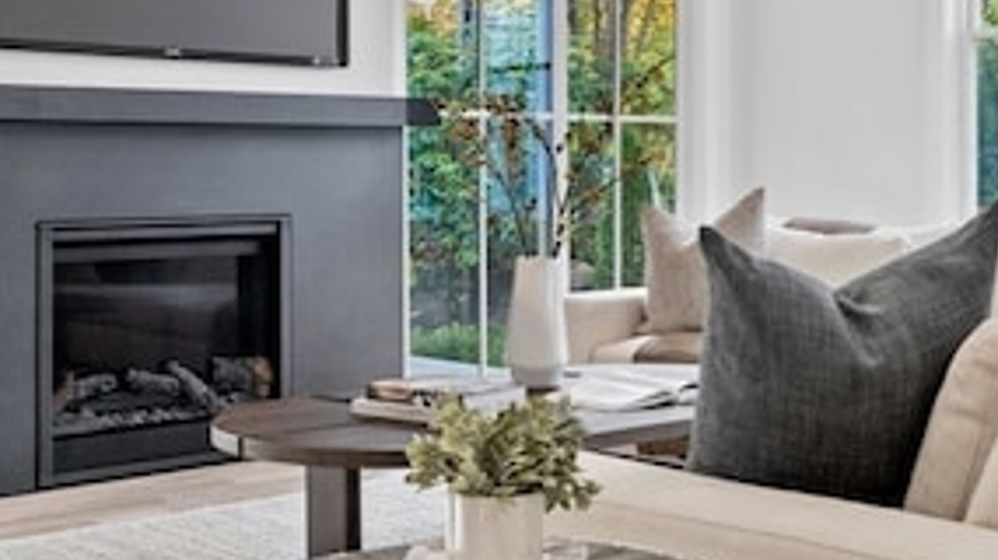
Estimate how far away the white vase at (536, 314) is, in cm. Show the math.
Edges: (536, 255), (536, 390)
True size ~ 29.4 cm
Apparent size = 390 - 255 = 135 px
Focal length ~ 1660 px
Distance = focal length * true size / apparent size = 1660 * 29.4 / 135 = 361.5 cm
